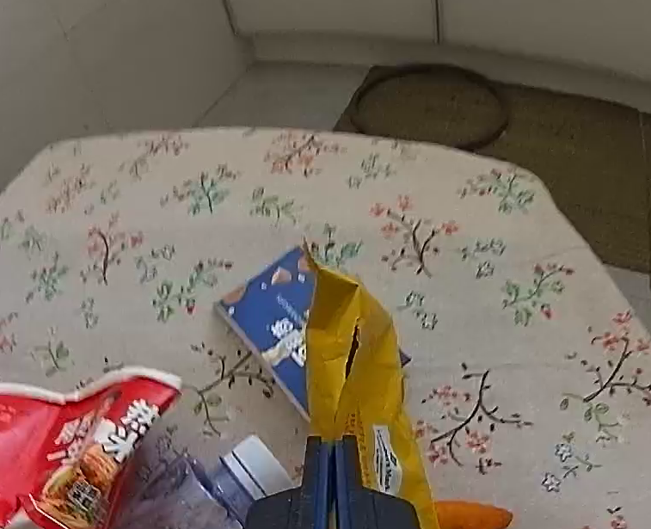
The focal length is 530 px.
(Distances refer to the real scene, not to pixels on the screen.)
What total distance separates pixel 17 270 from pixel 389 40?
75.9cm

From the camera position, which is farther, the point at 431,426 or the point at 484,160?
the point at 484,160

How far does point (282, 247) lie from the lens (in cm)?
32.0

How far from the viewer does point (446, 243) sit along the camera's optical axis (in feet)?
1.012

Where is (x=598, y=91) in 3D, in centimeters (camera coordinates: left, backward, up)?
(-46.2, -79.2, 30.9)

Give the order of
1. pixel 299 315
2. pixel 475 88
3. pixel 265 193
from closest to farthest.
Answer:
pixel 299 315 < pixel 265 193 < pixel 475 88

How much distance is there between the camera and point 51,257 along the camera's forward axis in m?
0.363

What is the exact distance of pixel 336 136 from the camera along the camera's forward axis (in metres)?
0.386

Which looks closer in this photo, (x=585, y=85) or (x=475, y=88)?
(x=585, y=85)

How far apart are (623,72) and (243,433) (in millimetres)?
811

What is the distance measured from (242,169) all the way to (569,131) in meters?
0.623

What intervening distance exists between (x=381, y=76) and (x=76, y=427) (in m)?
0.847

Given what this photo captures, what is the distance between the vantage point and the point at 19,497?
18.0 centimetres

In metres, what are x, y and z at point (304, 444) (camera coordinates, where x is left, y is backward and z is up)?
(0.011, -0.248, -0.087)

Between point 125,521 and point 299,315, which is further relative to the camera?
point 299,315

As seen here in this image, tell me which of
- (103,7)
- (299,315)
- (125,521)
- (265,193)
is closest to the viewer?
(125,521)

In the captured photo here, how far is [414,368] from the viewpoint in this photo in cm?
26.6

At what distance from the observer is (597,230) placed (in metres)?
0.641

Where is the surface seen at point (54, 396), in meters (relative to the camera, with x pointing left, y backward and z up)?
(0.148, -0.255, -0.068)

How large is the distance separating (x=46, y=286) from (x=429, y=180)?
27.8 centimetres

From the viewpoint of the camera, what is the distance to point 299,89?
96.2cm

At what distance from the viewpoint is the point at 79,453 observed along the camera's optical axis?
0.637ft

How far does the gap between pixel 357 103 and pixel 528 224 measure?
0.629 m
